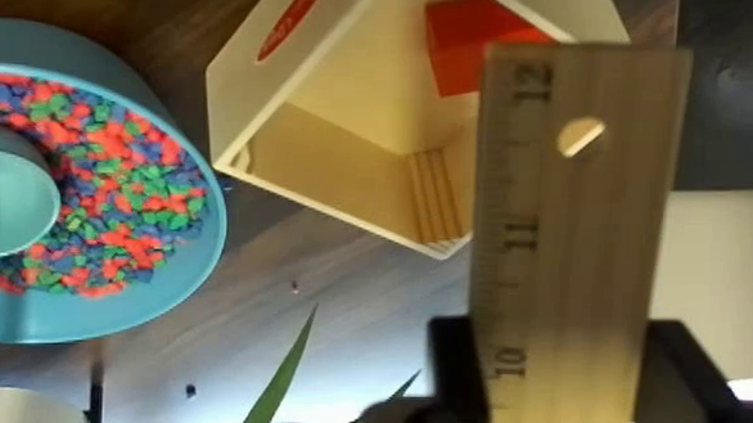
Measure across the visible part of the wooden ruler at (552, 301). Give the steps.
True span ~ 3.0 cm
Opposite edges: (470, 289), (649, 315)
Apparent span = sqrt((649 - 470)**2 + (315 - 289)**2) = 181 px
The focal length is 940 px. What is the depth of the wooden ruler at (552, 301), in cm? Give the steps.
Depth = focal length * true span / apparent span = 940 * 3.0 / 181 = 15.6 cm
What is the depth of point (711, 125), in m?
1.211
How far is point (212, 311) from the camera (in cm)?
58.3
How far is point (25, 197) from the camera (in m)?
0.399
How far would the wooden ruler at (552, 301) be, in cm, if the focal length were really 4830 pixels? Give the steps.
Depth = focal length * true span / apparent span = 4830 * 3.0 / 181 = 80.1 cm
